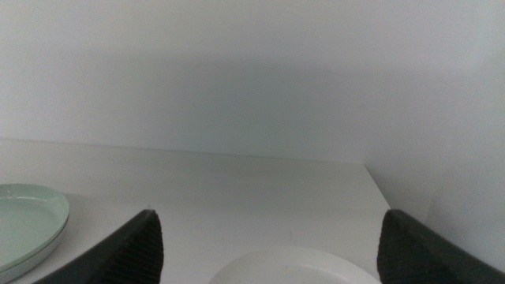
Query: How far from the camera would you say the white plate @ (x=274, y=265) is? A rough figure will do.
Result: About 383 mm.
